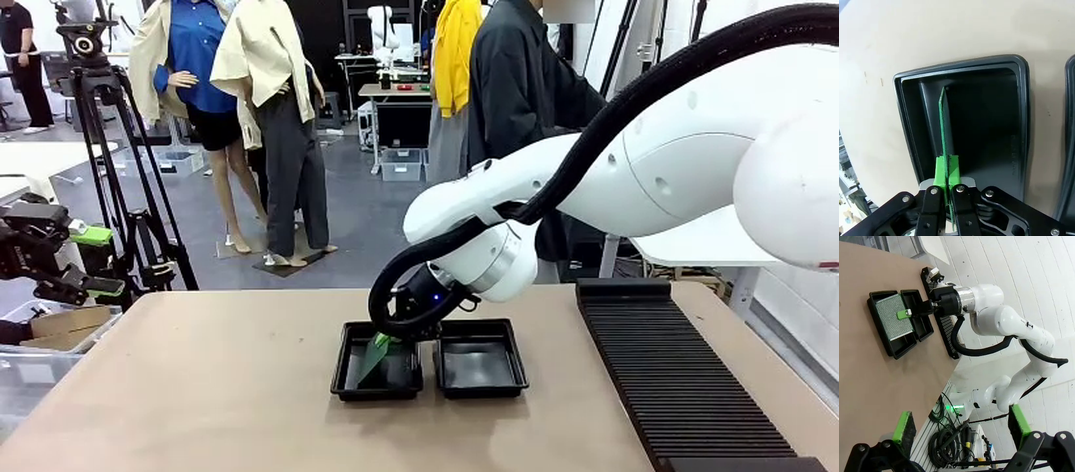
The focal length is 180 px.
depth reading for the BCB @ (892,317): 0.462 metres
the surface at (969,310) distance from lens: 0.527 metres
distance the surface at (932,421) to the BCB @ (892,317): 0.589 metres
nearer the camera, the surface at (932,421) or the surface at (900,359): The surface at (900,359)
depth of the surface at (960,417): 1.054 metres
the surface at (1007,357) distance from viewpoint: 2.020 metres
depth reading for the surface at (1036,291): 1.768 metres
